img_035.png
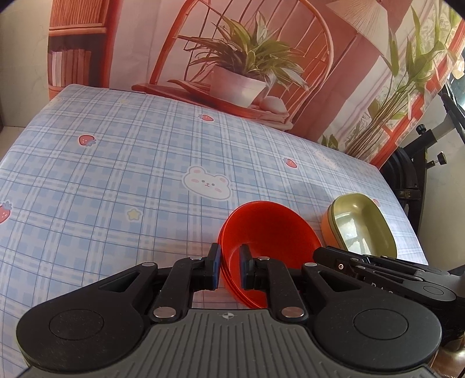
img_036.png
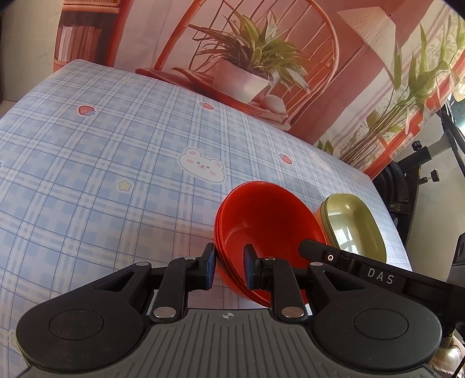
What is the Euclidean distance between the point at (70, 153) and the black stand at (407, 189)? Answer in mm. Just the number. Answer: 1129
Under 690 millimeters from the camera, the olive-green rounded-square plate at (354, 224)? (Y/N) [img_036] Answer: Y.
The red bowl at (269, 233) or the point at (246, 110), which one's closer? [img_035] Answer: red bowl at (269, 233)
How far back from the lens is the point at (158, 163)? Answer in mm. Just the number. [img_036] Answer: 261
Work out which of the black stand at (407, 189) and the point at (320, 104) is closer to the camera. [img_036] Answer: point at (320, 104)
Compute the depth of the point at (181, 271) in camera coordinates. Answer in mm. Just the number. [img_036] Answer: 86
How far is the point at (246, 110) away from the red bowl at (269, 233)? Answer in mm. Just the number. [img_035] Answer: 439
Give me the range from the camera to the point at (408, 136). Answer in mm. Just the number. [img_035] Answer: 744
